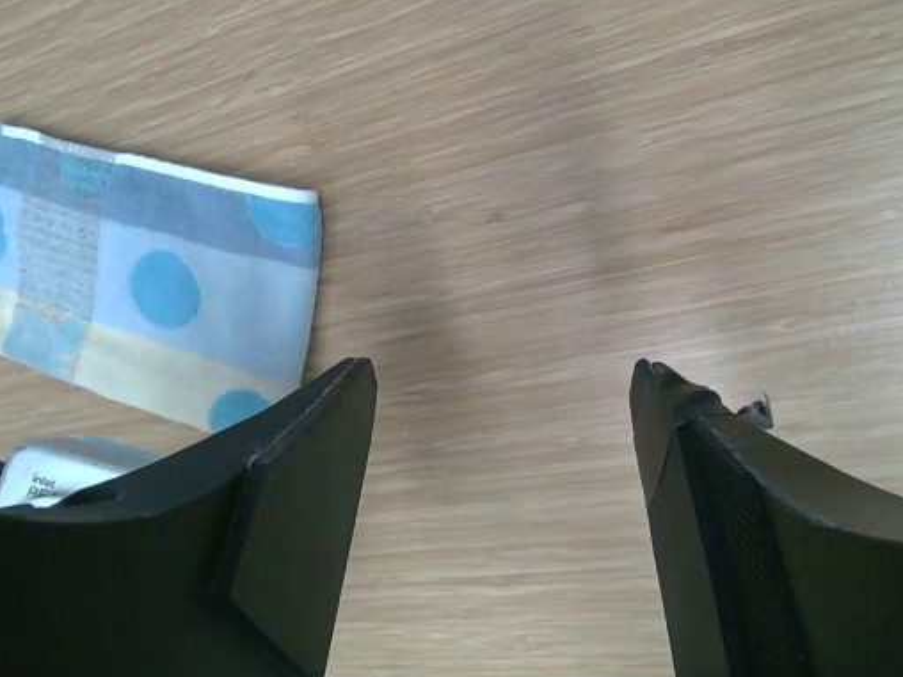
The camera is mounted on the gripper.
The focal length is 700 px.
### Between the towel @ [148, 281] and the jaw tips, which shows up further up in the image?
The towel @ [148, 281]

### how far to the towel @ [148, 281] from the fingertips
About 30.1 cm

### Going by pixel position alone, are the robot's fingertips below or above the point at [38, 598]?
Above

